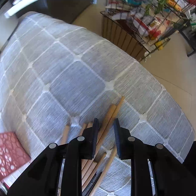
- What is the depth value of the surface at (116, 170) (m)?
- 0.113 m.
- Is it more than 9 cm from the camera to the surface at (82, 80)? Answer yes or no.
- Yes.
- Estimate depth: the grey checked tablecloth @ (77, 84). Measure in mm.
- 134 mm.
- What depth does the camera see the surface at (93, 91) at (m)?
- 0.133 m.
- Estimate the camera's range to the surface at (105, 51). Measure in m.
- 0.143 m.
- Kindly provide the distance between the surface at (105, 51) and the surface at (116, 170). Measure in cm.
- 19.6 cm.
